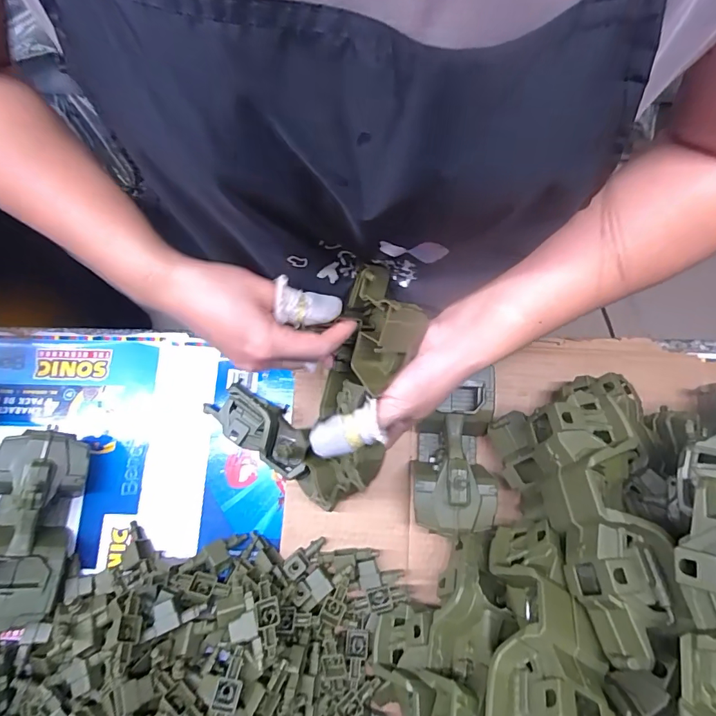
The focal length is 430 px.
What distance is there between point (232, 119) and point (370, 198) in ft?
0.214

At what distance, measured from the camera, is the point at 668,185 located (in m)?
0.247

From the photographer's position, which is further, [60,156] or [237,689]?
[237,689]

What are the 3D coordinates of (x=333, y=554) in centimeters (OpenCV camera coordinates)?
(-2.5, 19.7, 43.7)

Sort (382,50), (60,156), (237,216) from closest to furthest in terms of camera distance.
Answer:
(382,50)
(237,216)
(60,156)

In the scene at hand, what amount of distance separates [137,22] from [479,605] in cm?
42.6

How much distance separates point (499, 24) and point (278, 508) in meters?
0.448

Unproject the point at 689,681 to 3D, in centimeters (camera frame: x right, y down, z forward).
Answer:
(18.9, 18.5, 25.1)

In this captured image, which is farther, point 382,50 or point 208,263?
point 208,263

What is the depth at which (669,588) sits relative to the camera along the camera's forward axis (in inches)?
11.66

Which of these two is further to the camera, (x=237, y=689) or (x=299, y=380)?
(x=299, y=380)

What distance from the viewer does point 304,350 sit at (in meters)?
0.283

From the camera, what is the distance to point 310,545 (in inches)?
17.72

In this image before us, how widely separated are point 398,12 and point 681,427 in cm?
43.4

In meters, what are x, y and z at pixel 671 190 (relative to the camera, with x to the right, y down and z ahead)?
(0.181, -0.097, 0.248)

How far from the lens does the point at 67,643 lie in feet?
1.287

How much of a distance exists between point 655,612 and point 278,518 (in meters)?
0.333

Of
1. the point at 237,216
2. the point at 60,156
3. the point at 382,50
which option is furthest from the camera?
the point at 60,156

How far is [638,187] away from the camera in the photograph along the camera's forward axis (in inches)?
9.88

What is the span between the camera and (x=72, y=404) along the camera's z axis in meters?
0.492

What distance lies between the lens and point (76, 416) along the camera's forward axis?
1.604 ft

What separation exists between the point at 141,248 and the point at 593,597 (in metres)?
0.385

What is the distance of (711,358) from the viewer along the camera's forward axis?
0.495 metres
